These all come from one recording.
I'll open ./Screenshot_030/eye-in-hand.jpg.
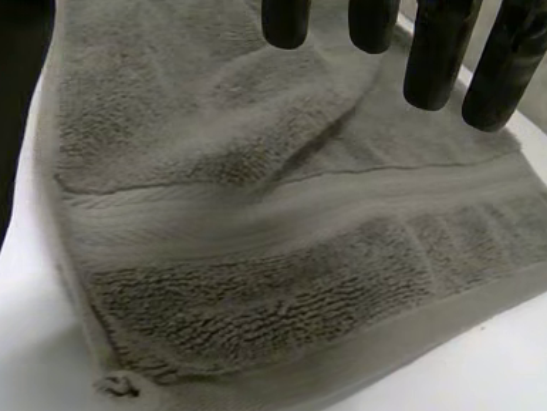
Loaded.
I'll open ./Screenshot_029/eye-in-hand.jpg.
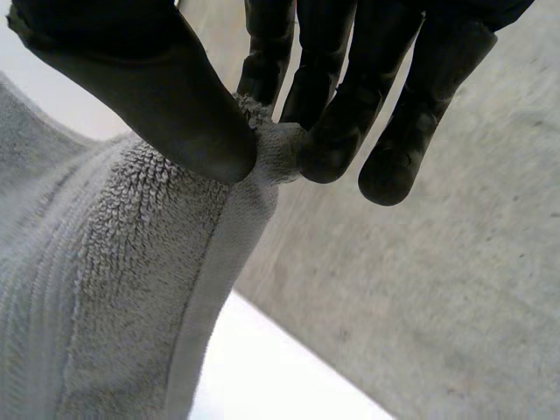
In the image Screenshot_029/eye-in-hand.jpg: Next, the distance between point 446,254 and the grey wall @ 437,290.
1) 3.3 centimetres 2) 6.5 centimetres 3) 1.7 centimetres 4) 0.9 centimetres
2
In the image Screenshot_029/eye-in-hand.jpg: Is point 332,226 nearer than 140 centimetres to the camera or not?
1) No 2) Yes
2
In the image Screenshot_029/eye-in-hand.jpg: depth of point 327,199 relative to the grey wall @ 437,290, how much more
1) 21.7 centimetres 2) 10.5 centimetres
2
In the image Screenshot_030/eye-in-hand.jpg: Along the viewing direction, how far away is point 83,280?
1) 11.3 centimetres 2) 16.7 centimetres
2
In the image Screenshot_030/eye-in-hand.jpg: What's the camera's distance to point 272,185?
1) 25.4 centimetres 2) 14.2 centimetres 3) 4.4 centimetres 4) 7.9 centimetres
1
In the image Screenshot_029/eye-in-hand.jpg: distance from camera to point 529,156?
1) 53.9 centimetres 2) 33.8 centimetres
1
